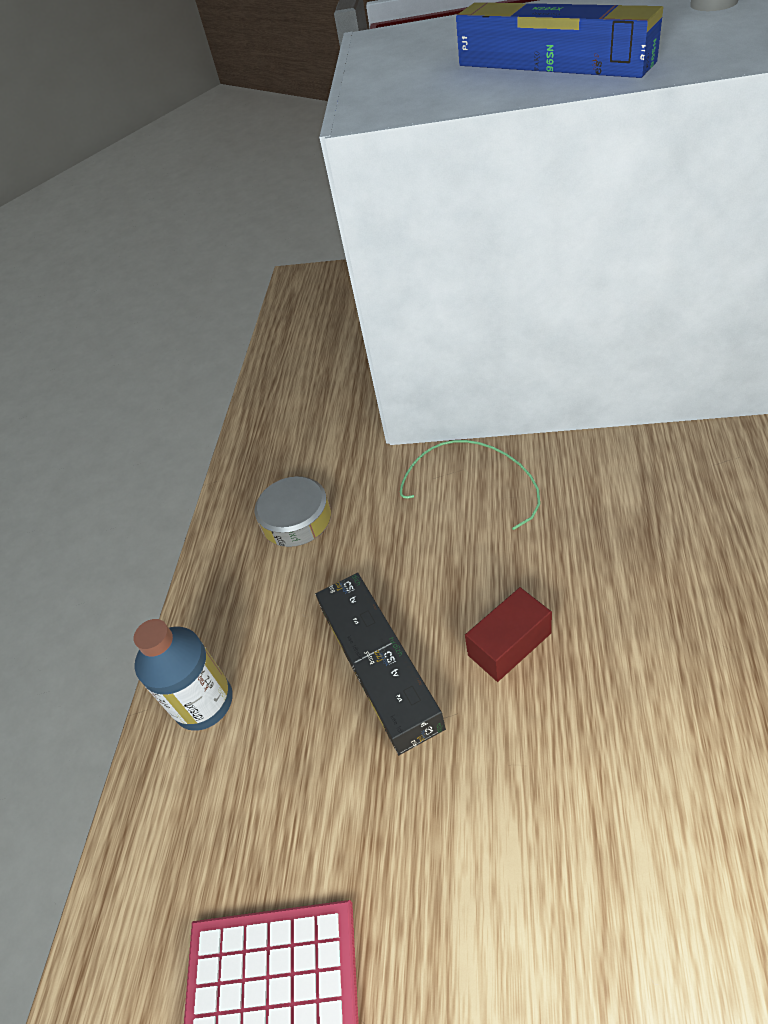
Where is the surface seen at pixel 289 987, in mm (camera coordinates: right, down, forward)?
(-70, 354, 540)

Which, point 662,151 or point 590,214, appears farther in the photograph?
point 590,214

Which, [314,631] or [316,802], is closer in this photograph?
[316,802]

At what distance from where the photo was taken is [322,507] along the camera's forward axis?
32.51 inches

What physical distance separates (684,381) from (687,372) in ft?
0.042

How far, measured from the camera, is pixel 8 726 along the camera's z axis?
1.660 m

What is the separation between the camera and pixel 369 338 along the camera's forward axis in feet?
2.613

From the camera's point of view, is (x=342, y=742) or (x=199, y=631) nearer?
(x=342, y=742)

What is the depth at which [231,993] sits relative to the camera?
0.544m

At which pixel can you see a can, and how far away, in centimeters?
[293,511], 82.5 centimeters

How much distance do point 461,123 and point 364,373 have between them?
17.06 inches

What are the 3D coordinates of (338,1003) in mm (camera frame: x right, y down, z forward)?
(-33, 358, 529)

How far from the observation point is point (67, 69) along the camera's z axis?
3557mm

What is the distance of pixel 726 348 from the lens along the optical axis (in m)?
0.786

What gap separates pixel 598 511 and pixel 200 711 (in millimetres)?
465

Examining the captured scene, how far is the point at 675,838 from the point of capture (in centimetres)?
57.9

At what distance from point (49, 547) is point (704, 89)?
1.900 metres

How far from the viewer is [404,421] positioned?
888 mm
